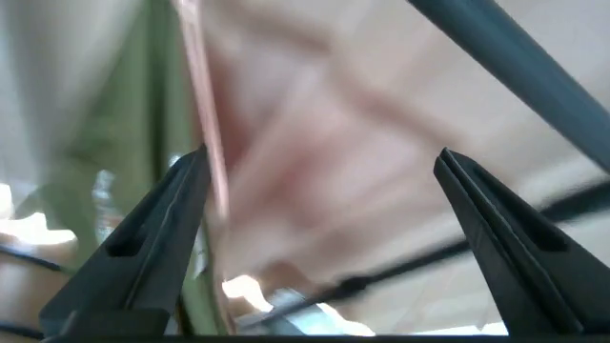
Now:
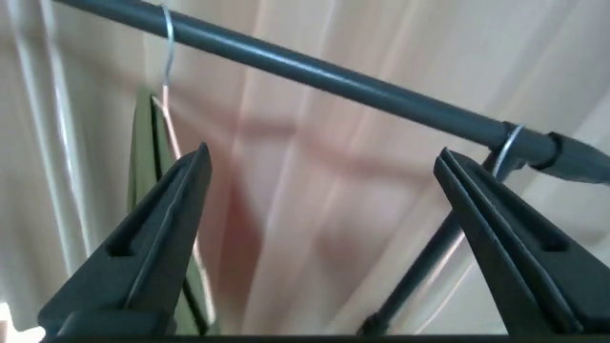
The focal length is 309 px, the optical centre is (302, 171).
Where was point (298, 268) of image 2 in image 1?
[266, 190]
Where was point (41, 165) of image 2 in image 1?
out of view
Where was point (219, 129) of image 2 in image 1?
[218, 18]
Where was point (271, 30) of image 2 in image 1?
out of view
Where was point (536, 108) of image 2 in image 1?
hidden
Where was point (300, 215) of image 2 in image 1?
[286, 142]
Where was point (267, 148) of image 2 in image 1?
[274, 60]
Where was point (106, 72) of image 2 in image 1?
out of view
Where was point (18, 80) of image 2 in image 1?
out of view
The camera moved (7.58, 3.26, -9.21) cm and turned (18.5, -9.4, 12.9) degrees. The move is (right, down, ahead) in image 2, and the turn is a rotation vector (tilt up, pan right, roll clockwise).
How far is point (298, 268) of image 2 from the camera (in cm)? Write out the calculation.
Same point in image 1: (266, 190)
Lens distortion: small
Corrected for the turn = (266, 190) rotated by (-18.5, 9.4, -12.9) degrees = (333, 297)
Shift in x = 333 − 298 = 35 px
Pixels from centre = 333 − 302 = 31 px
Depth = (focal length × move right − pixels from centre × move ahead) / shift = (309 × 7.58 − 31 × (-9.21)) / 35 = (2342.22 − (-285.51)) / 35 = 2627.73 / 35 = 75.1 cm
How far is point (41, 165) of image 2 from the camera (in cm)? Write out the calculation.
Same point in image 1: out of view, so can't triangulate
Depth by eye ≈ 53.2 cm
